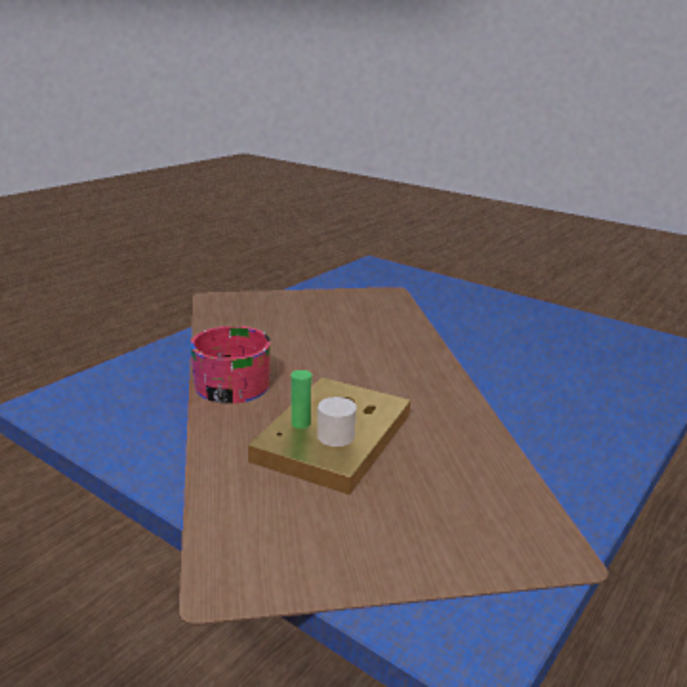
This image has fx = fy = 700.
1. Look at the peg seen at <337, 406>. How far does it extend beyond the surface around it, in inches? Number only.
1.3
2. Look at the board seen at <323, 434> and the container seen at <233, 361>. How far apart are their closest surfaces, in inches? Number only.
2.1
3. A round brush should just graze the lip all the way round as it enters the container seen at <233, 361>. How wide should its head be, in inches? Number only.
3.1
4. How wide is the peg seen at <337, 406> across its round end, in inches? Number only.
1.4
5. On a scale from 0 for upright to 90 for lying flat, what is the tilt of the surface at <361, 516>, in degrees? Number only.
90
